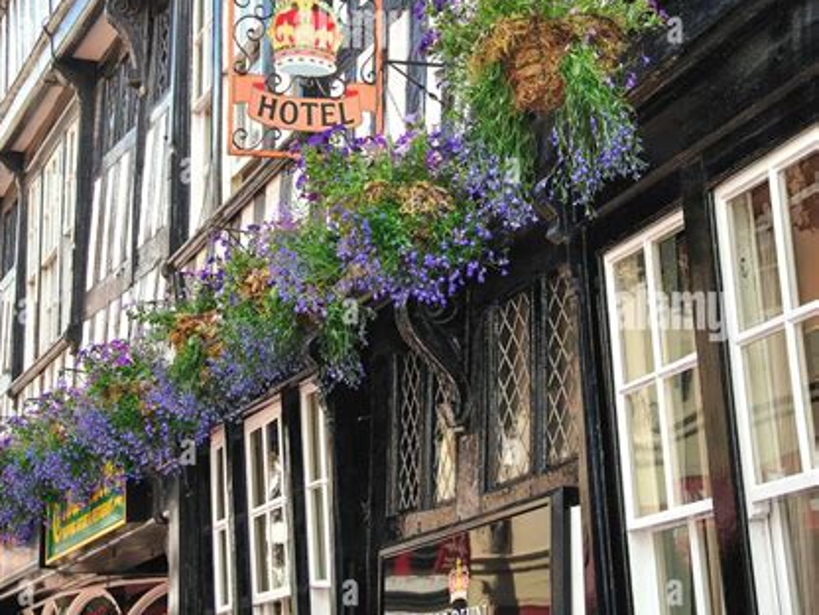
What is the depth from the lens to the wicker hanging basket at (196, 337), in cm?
1069.9
